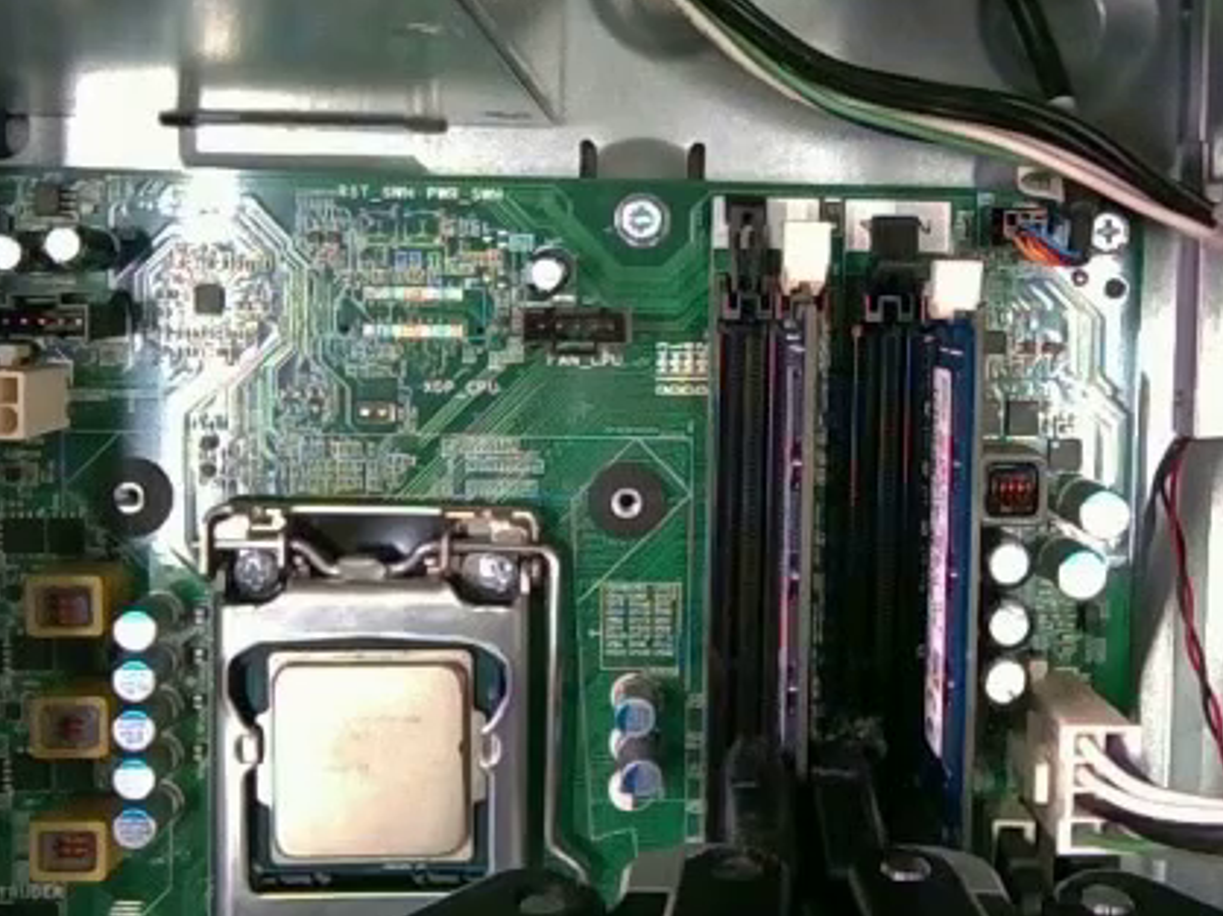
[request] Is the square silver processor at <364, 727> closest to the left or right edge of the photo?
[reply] Left.
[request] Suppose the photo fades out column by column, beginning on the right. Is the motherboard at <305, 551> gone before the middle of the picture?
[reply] No.
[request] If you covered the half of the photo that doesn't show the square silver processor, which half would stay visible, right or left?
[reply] Left.
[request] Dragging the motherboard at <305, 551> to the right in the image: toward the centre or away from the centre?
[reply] Toward the centre.
